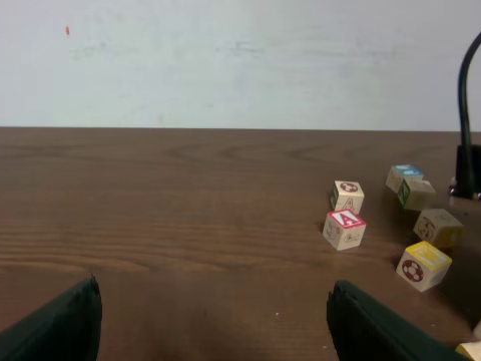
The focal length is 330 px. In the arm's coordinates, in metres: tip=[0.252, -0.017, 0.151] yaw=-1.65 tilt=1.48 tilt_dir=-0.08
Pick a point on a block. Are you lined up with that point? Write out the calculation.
Block: at (424, 265)
Spot straight below the gripper: below the picture
Error right in the picture ~ 0.195 m
Error up in the picture ~ 0.147 m
Picture right, in the arm's axes = (cos(yaw), sin(yaw)) = (cos(-1.65), sin(-1.65)) = (-0.079, -0.997)
Picture up, in the arm's axes = (-sin(yaw), cos(yaw)) = (0.997, -0.079)
Move = error right * picture right + error up * picture up = 0.195 * (-0.079, -0.997) + 0.147 * (0.997, -0.079) = (0.131, -0.206) m
Target = tip + move = (0.252, -0.017) + (0.131, -0.206) = (0.383, -0.223) m
Length of the move = sqrt(0.131**2 + (-0.206)**2) = 0.244 m
Lined up (within 0.02 m)? 0.244 >= 0.02, so no
